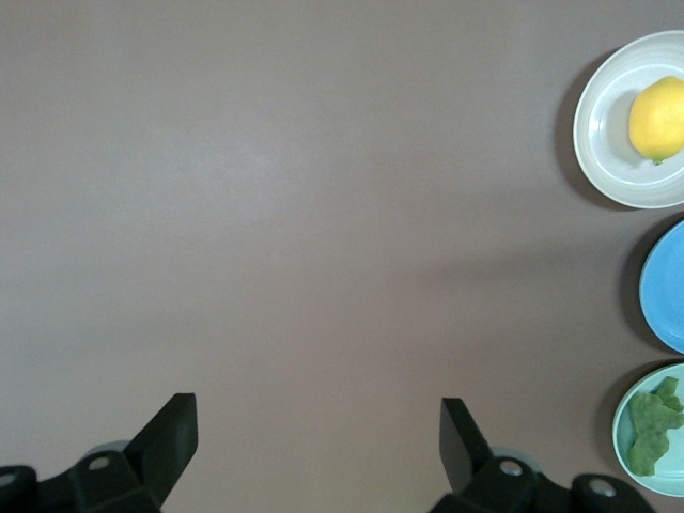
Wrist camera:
Q1. Order the surface at (x=71, y=298) and the surface at (x=500, y=59) by distance to the camera: which is closest?
A1. the surface at (x=500, y=59)

